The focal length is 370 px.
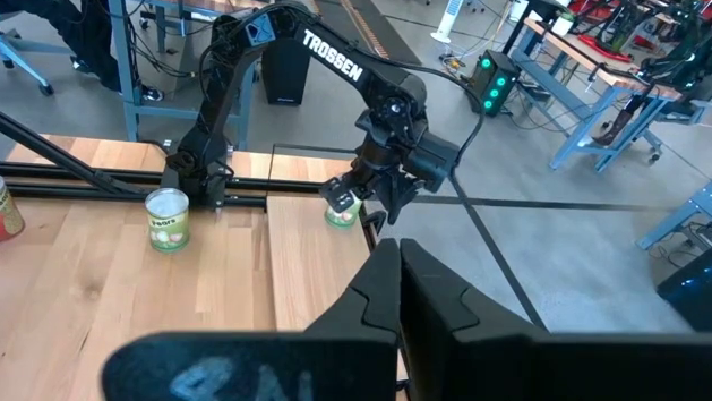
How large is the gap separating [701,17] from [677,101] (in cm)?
101.1

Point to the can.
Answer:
[346, 216]

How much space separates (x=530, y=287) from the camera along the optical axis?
2096mm

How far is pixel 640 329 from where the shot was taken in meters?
2.076

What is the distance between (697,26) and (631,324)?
7.832 ft

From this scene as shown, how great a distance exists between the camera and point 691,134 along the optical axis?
4919 millimetres

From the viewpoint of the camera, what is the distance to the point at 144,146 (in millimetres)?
861

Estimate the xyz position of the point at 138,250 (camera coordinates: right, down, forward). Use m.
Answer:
(-0.396, 0.092, 0.663)

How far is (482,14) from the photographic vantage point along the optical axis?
564.0cm

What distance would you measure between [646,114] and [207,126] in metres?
3.875

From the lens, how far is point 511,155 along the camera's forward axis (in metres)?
3.273

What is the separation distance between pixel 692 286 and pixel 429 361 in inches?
118.66

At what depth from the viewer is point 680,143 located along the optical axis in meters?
4.603

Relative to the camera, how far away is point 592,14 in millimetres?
3398

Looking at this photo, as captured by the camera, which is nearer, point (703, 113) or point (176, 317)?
point (176, 317)

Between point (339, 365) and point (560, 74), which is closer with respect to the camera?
point (339, 365)

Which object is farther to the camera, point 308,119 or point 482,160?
point 482,160

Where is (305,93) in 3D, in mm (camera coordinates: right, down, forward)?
(-437, -918, 3131)
